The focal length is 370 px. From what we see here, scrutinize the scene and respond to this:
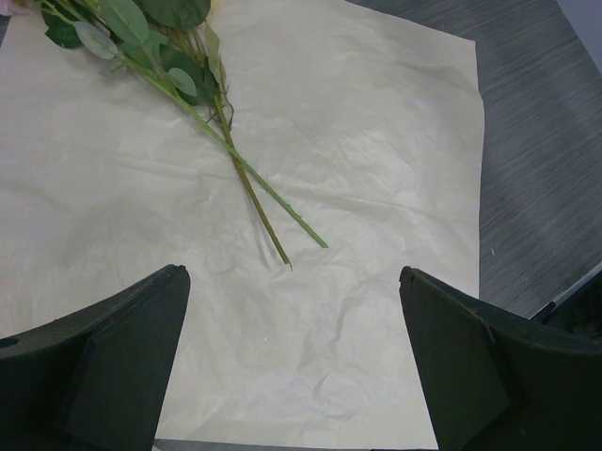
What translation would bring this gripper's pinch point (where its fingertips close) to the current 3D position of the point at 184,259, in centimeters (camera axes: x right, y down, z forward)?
(-11.3, 1.4, 21.9)

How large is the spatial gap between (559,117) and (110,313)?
646mm

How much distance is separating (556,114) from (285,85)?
0.41 metres

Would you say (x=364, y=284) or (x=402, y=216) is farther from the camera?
(x=402, y=216)

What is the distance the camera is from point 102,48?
348 mm

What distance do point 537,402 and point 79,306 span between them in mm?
368

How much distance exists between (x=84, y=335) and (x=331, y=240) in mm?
346

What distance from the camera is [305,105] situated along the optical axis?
438 millimetres

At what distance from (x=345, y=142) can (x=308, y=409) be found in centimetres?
29.7

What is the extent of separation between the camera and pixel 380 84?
0.47 meters

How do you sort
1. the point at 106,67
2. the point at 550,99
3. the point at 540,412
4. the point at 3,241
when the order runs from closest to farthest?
the point at 540,412, the point at 3,241, the point at 106,67, the point at 550,99

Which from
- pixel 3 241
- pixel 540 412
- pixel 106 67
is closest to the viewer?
pixel 540 412

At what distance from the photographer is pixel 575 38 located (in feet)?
1.91

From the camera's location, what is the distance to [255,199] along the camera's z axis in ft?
1.28

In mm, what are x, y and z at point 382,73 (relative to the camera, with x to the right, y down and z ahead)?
(103, -197, 471)

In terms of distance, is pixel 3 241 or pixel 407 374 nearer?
pixel 3 241

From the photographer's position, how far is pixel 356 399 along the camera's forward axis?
385 mm

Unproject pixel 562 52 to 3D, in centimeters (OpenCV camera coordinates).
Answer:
(40.6, -27.3, 56.8)

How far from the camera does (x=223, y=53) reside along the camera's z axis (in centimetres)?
42.5

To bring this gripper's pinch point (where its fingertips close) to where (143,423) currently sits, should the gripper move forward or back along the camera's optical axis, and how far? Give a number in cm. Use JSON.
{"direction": "back", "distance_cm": 4.3}

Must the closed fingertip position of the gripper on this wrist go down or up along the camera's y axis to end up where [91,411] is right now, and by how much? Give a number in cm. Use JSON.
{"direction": "down", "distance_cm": 2.2}

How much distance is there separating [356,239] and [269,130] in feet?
0.52

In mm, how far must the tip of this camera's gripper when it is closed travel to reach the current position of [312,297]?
254

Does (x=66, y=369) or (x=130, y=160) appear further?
(x=130, y=160)

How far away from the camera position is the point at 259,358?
1.214 ft

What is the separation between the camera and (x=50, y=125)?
36.4cm

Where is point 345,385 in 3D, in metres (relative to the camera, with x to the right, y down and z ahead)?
(0.046, 0.166, 0.386)
